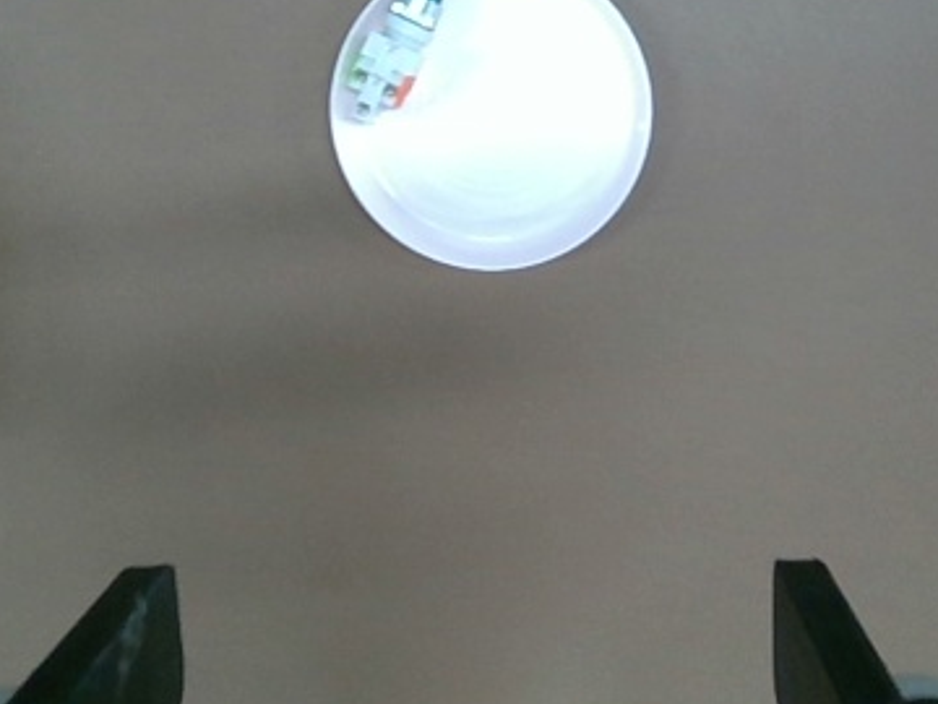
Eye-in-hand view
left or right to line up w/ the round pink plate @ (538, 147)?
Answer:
Right
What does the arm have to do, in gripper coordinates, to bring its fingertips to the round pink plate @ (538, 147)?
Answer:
Right 1.2 cm, up 4.9 cm, forward 44.2 cm
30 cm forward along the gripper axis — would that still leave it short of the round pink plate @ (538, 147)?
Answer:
Yep
